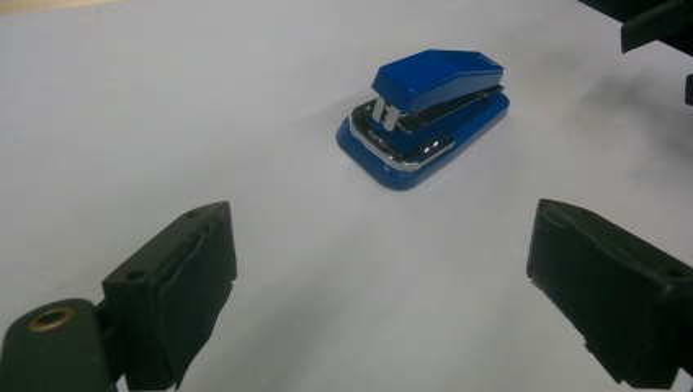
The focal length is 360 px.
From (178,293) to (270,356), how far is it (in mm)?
80

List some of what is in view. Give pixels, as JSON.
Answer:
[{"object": "stapler", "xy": [425, 115]}]

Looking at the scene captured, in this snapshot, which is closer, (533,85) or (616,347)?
(616,347)

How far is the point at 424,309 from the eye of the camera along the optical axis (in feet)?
0.52

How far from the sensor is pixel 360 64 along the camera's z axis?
0.875 ft

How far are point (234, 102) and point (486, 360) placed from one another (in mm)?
192

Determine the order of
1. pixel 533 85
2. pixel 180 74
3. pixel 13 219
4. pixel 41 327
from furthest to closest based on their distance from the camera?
pixel 533 85 > pixel 180 74 > pixel 13 219 > pixel 41 327

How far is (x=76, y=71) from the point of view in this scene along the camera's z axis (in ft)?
0.67

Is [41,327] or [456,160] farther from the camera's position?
[456,160]

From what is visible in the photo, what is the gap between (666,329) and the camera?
6.0 cm

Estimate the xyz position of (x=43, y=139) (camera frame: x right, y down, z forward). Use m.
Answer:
(-0.150, -0.028, 0.173)

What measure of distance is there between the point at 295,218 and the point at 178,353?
109 mm

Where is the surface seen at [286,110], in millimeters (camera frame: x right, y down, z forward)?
(-37, -54, 221)

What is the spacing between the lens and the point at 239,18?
0.889 feet

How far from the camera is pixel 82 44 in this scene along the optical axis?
0.716ft

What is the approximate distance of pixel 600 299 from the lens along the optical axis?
0.07 meters

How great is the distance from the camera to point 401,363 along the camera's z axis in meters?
0.14

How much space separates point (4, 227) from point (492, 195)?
9.32 inches
